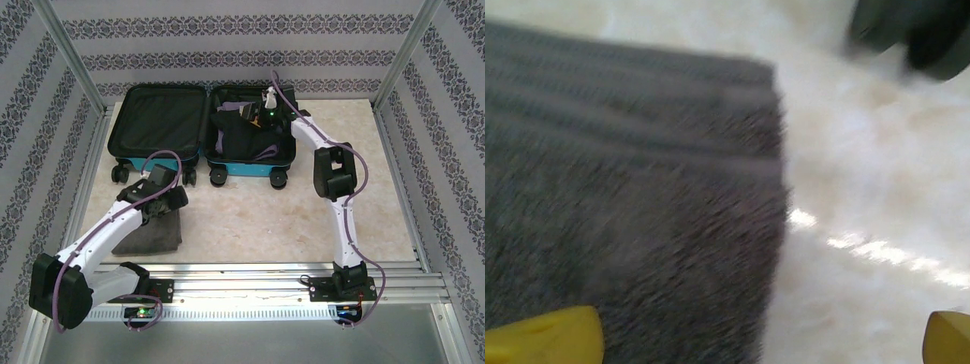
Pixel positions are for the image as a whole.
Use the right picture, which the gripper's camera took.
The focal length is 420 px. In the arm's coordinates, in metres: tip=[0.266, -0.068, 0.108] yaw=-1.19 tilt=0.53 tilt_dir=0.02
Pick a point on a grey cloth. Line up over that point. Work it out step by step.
Grey cloth: at (585, 184)
Going straight down, the gripper lands at: (719, 260)
Offset right in the picture ≈ -0.054 m
Offset up in the picture ≈ 0.034 m
Picture right, in the arm's axes = (cos(yaw), sin(yaw)) = (cos(-1.19), sin(-1.19)) = (0.372, -0.928)
Picture up, in the arm's axes = (-sin(yaw), cos(yaw)) = (0.928, 0.372)
Move = offset right · picture right + offset up · picture up = -0.054 · (0.372, -0.928) + 0.034 · (0.928, 0.372) = (0.011, 0.063) m
New position = tip + move = (0.266, -0.068) + (0.011, 0.063) = (0.277, -0.005) m
Length of the move = √(0.011² + 0.063²) = 0.064 m
Lined up to begin with (within 0.02 m)? 0.064 ≥ 0.02, so no
